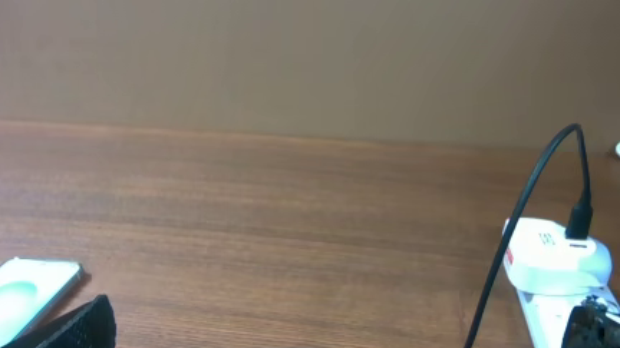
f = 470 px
Sideways move to line up with the phone, please. (Unit: m) Leave out the unit. Count left as positive. +0.246
Along the tool's pointing axis, how far past the tip is the phone, in m? Leave out the unit. 0.187
